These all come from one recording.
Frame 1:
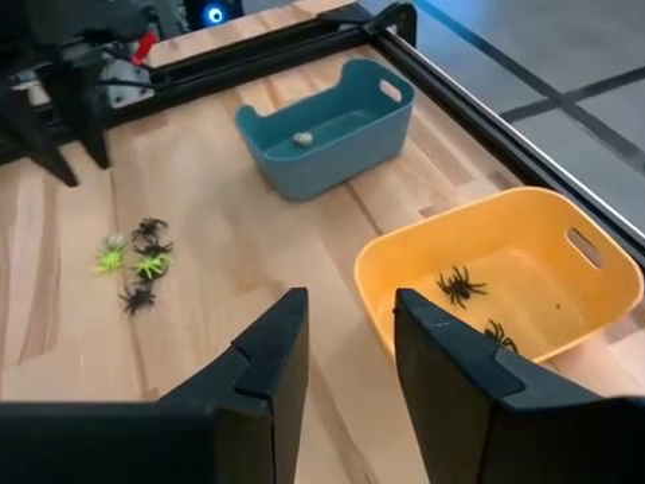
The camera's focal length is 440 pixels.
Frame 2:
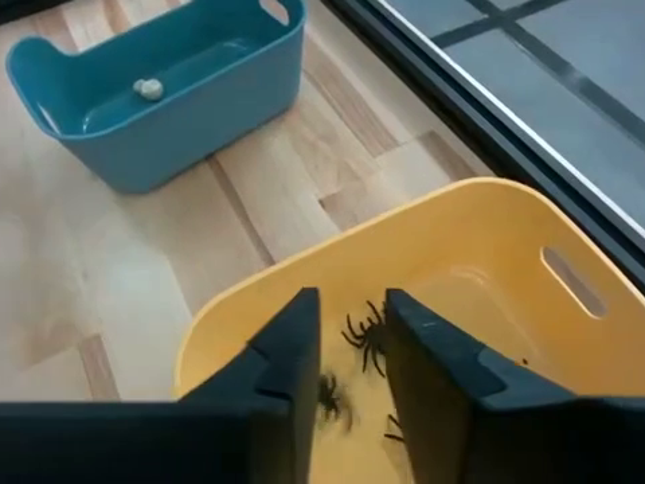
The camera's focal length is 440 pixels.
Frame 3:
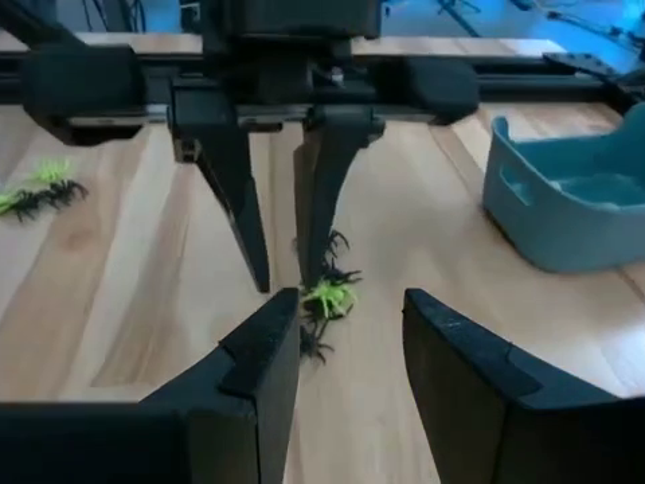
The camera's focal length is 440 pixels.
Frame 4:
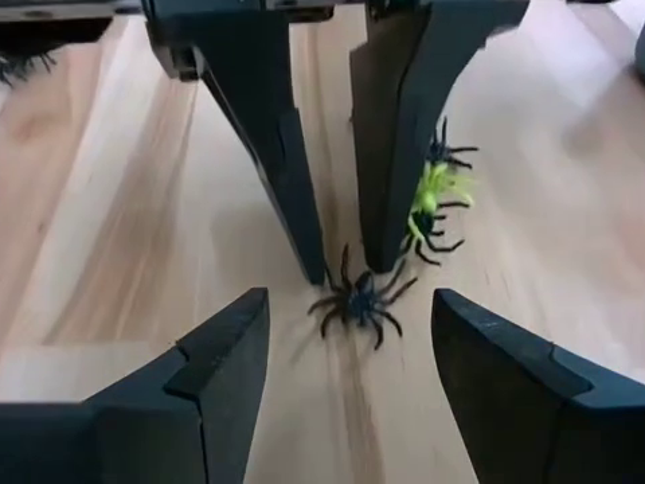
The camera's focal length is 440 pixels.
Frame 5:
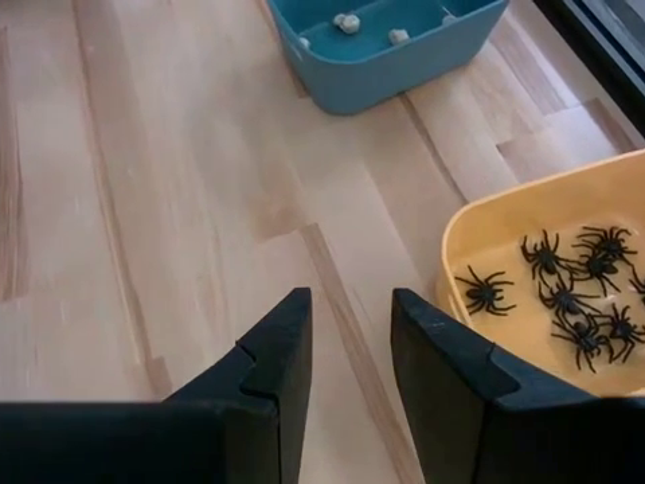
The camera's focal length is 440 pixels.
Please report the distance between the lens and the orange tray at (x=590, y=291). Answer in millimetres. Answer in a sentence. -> The estimated depth of the orange tray at (x=590, y=291) from the camera is 247 mm.
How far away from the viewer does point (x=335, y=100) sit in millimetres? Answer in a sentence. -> The depth of point (x=335, y=100) is 284 mm.
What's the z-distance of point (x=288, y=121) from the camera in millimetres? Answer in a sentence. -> Point (x=288, y=121) appears at a camera distance of 302 mm.
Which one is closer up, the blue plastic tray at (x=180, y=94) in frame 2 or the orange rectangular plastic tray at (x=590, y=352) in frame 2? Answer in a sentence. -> Between the blue plastic tray at (x=180, y=94) in frame 2 and the orange rectangular plastic tray at (x=590, y=352) in frame 2, the one closer to the camera is the orange rectangular plastic tray.
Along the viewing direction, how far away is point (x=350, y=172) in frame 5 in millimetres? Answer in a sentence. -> Point (x=350, y=172) in frame 5 lies at roughly 286 mm from the camera.
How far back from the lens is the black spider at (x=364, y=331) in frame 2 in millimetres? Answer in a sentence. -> The distance between the lens and the black spider at (x=364, y=331) in frame 2 is 203 mm.
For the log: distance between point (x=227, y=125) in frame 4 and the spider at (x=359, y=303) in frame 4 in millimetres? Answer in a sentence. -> The distance from point (x=227, y=125) in frame 4 to the spider at (x=359, y=303) in frame 4 is 97 mm.
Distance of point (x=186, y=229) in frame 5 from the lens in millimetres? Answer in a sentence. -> Measured from the camera, point (x=186, y=229) in frame 5 is 272 mm away.
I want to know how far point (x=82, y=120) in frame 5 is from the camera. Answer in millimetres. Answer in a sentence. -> The distance from the camera to point (x=82, y=120) in frame 5 comes out to 307 mm.
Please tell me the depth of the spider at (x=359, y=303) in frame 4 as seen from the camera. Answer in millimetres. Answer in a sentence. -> Relative to the camera, the spider at (x=359, y=303) in frame 4 sits at a depth of 132 mm.
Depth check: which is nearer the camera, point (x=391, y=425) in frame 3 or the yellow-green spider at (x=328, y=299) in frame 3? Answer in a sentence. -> Of point (x=391, y=425) in frame 3 and the yellow-green spider at (x=328, y=299) in frame 3, the lower depth value goes to point (x=391, y=425) in frame 3.
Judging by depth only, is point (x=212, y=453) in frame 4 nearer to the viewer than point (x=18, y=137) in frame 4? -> yes
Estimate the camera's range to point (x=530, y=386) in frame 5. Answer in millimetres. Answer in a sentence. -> The range from the camera to point (x=530, y=386) in frame 5 is 63 mm.
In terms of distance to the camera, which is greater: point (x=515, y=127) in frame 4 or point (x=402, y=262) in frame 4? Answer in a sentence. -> As for point (x=515, y=127) in frame 4 and point (x=402, y=262) in frame 4, the farther away is point (x=515, y=127) in frame 4.
